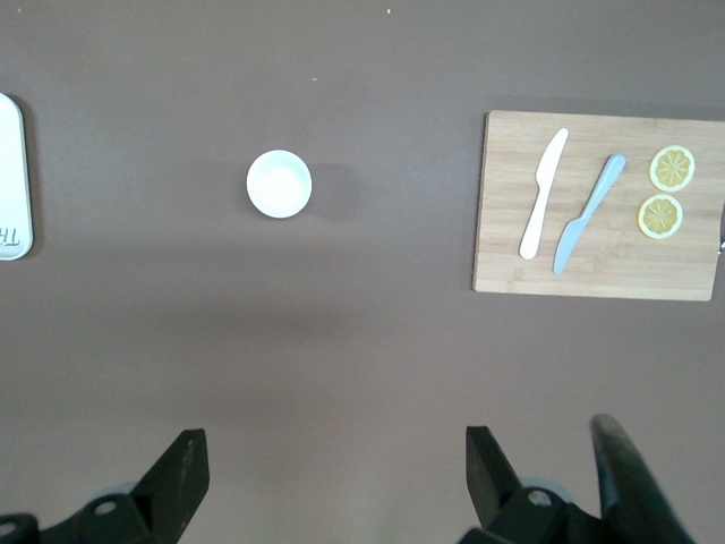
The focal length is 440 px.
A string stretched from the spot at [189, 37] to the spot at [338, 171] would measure 0.26 m.
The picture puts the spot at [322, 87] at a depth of 0.57 m.
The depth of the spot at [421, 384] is 0.64 m.
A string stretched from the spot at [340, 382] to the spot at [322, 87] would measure 0.41 m.
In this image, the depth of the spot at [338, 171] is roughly 0.59 m.
